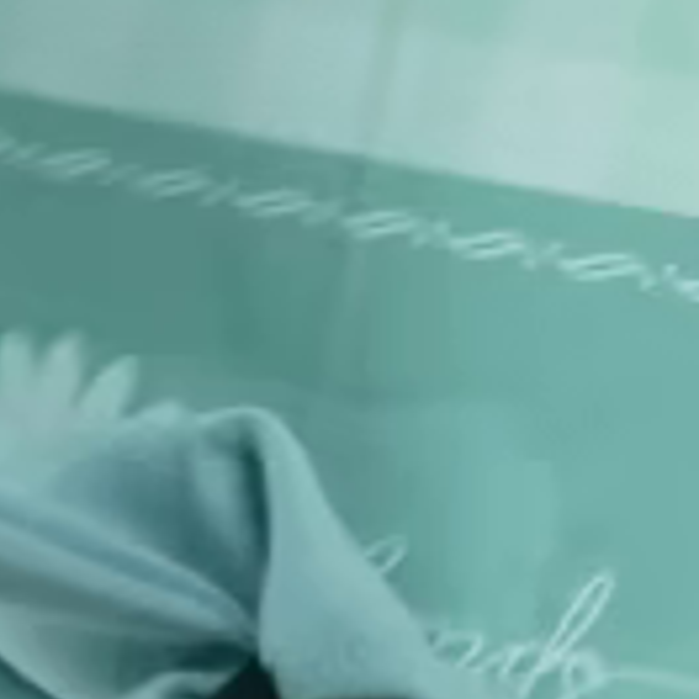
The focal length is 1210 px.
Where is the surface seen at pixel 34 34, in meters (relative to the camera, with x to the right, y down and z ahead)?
(-0.105, -0.105, 0.409)

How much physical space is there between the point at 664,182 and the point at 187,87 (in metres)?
0.15

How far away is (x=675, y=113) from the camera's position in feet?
1.26

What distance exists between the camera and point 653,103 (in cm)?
38.6

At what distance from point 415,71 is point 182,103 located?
2.98 inches

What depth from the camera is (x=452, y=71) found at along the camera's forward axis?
1.292ft

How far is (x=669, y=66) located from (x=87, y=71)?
0.18m

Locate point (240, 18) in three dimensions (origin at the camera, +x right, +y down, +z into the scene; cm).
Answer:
(-3.5, -10.7, 40.1)

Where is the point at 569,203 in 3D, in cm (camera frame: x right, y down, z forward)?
(6.7, -4.4, 38.1)

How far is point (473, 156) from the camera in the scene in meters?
0.39

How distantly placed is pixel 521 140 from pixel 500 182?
0.049 ft

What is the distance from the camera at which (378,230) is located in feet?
1.26

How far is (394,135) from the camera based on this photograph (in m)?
0.39

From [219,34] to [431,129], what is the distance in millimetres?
76

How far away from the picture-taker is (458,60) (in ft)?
1.29

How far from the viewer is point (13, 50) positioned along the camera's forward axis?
409 millimetres

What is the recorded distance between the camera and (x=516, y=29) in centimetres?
39.2
